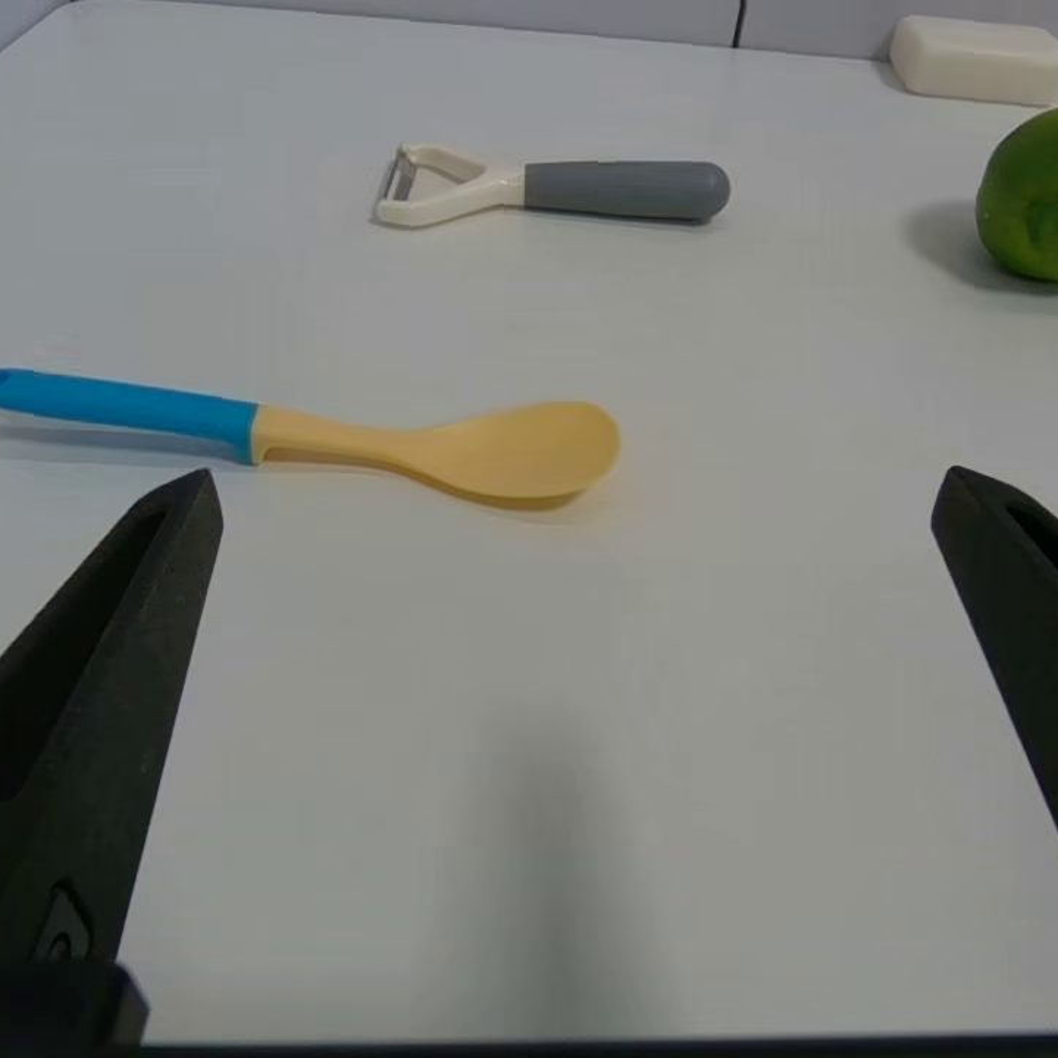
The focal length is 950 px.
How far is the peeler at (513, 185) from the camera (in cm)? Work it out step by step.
Real size ~ 14.4 cm
Opposite edges: (381, 185), (729, 185)
Size in pixels = 729 - 381 = 348 px
Distance from the camera = focal length * real size / size in pixels = 950 * 14.4 / 348 = 39.3 cm
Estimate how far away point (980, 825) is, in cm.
20.4
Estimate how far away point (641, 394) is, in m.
0.307
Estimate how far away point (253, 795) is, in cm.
19.7
